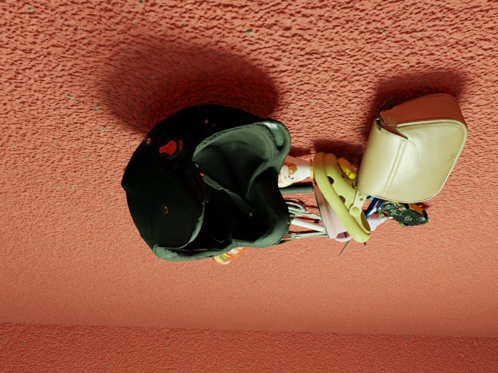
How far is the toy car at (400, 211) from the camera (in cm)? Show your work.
Edge pixels: (377, 212), (428, 217)
Actual span ≈ 11.8 cm
Span in pixels = √((428 - 377)² + (217 - 212)²) = 51 px
Focal length ≈ 480 px
Distance from the camera = focal length × actual span / span in pixels = 480 × 11.8 / 51 = 111.1 cm
